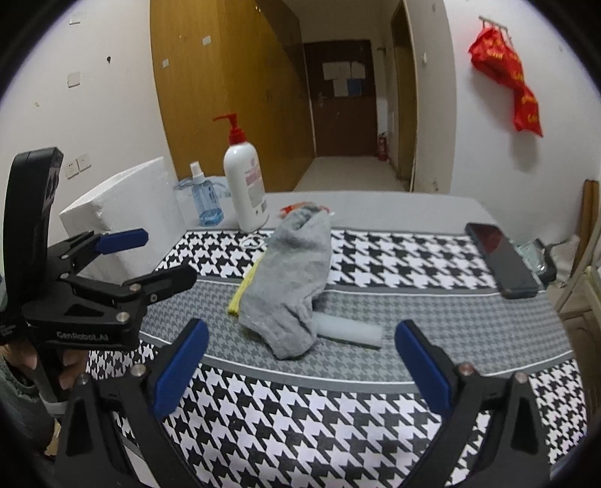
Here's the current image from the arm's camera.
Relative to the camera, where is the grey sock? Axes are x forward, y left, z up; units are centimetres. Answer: (21.3, 2.3, -4.6)
